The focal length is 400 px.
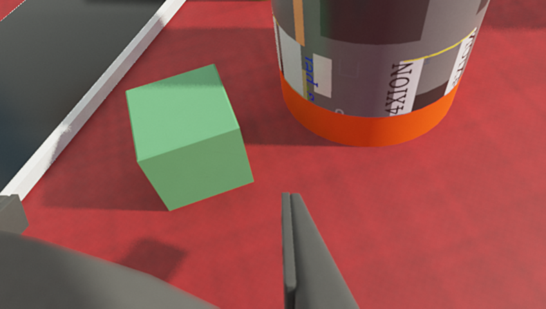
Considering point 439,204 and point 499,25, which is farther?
point 499,25

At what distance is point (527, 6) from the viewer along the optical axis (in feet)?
0.548

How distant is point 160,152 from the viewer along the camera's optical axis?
0.106 meters

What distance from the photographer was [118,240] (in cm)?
12.3

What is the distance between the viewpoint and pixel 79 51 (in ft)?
0.550

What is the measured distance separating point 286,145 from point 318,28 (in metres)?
0.046

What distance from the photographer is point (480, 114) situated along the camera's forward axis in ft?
0.448

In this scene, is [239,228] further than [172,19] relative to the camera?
No

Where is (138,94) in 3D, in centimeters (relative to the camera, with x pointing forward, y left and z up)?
(11.9, 4.0, 1.8)

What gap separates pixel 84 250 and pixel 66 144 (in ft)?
0.145

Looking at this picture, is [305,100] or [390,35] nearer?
[390,35]

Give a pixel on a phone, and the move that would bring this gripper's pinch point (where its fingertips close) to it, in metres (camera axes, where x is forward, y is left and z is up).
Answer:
(64, 73), offset (0.065, 0.055, 0.045)

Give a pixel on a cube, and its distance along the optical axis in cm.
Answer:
[188, 137], 10.7 cm

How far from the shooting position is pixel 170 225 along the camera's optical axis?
12.4 centimetres

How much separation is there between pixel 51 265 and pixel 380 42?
0.092m

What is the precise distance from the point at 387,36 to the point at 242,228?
0.067 meters

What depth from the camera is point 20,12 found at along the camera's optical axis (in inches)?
7.49

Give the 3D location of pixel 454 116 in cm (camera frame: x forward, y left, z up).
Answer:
(13.7, -6.2, 1.3)

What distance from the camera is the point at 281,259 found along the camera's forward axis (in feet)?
0.375
